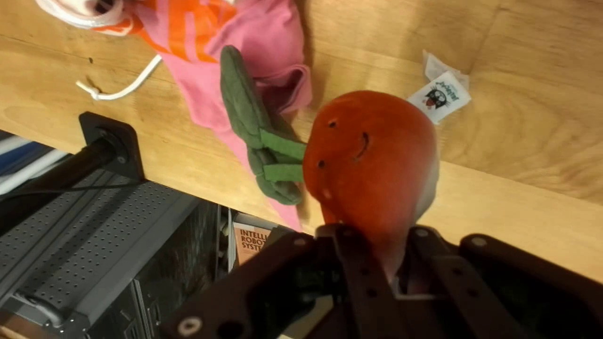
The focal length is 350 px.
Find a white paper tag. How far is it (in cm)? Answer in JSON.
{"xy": [443, 97], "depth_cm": 27.3}
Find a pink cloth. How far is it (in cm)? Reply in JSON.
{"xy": [262, 31], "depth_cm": 25.0}
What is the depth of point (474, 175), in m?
0.305
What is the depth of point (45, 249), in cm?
91.4
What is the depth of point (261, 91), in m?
0.271
